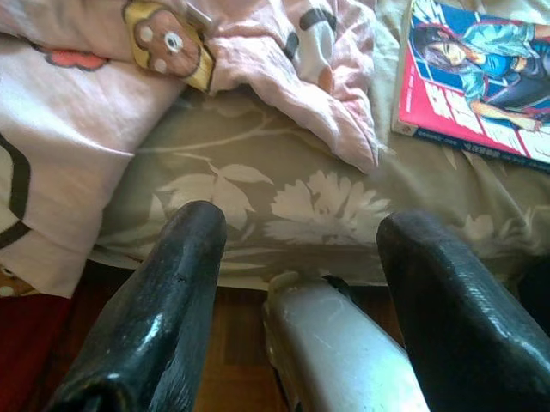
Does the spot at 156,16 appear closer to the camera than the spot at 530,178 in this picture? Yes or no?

yes

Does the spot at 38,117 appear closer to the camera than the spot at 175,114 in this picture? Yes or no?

yes

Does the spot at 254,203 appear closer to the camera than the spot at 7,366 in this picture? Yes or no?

yes

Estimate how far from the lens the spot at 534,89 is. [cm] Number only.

30.8

